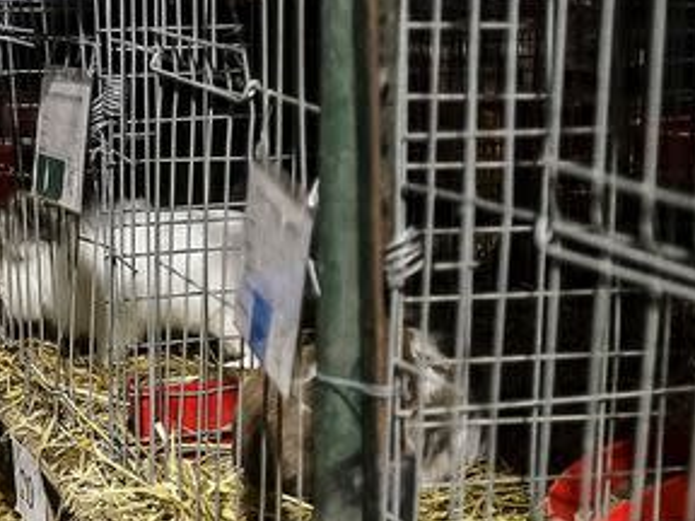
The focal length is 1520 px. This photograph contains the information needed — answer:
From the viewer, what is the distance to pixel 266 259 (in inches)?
68.7

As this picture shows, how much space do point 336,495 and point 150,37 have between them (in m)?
1.29

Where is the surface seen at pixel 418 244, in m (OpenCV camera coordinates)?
(0.08, -0.02, 1.63)

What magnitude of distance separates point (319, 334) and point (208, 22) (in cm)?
103

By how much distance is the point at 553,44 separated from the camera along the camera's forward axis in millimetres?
1495

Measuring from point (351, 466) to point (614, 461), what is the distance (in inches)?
34.7

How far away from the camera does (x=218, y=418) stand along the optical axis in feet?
8.56

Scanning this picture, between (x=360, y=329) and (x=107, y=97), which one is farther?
(x=107, y=97)

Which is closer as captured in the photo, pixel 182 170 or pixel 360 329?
pixel 360 329

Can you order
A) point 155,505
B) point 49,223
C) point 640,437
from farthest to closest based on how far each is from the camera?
point 49,223, point 155,505, point 640,437

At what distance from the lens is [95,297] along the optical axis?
2.91 m

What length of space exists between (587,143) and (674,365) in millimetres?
613

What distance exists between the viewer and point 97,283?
2896mm

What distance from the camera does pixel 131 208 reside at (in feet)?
8.77

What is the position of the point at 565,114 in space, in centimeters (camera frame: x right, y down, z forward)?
(44, -30, 315)

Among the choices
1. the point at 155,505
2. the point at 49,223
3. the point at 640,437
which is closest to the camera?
the point at 640,437

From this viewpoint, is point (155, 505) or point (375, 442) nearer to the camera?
point (375, 442)

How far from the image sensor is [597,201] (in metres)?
1.43

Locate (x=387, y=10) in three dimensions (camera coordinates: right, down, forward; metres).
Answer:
(0.04, -0.25, 1.52)

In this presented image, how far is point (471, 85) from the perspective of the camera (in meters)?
1.55

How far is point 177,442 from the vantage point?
8.25ft

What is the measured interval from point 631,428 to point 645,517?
553 millimetres

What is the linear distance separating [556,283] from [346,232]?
0.72 feet
